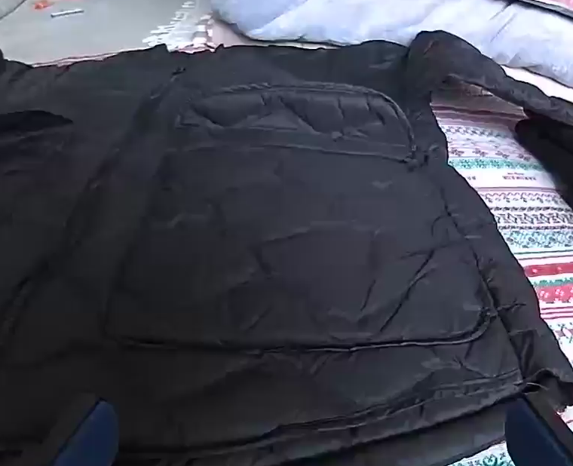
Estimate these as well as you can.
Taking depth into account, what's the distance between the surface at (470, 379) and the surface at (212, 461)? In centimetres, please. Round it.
approx 13 cm
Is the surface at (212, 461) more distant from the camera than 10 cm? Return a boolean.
true
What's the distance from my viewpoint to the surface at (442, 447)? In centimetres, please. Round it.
Somewhere near 19 cm.
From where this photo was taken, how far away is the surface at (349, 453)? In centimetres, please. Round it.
Roughly 19 cm.
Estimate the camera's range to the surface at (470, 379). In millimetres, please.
Approximately 211 mm.
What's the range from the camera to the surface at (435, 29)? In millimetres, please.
About 590 mm.
